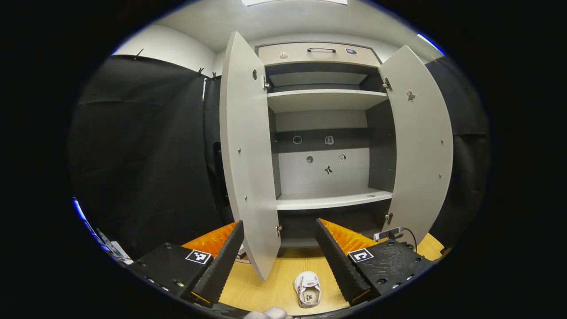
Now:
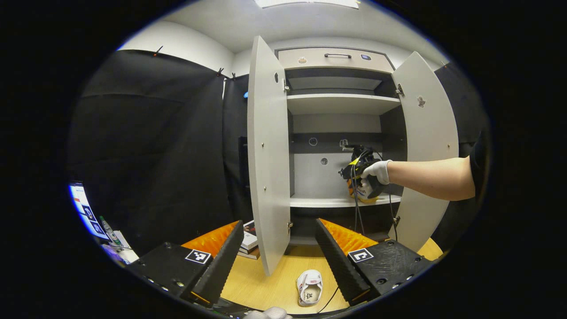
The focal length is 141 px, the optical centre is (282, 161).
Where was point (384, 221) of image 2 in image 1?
[377, 219]
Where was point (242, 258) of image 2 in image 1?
[237, 263]
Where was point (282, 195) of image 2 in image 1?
[267, 198]
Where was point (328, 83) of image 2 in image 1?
[311, 79]
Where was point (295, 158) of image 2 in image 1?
[280, 158]
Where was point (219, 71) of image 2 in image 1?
[199, 72]
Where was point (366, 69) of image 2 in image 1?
[351, 63]
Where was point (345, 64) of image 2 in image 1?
[329, 58]
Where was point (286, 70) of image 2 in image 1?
[266, 66]
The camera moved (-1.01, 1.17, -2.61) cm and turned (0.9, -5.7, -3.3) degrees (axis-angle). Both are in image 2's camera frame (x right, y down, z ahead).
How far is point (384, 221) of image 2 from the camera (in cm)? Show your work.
Same point in image 1: (377, 219)
Lens distortion: too large to triangulate
Estimated depth ≈ 45.5 cm
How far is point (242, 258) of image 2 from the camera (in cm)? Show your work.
Same point in image 1: (237, 263)
Lens distortion: too large to triangulate
Estimated depth ≈ 47.9 cm
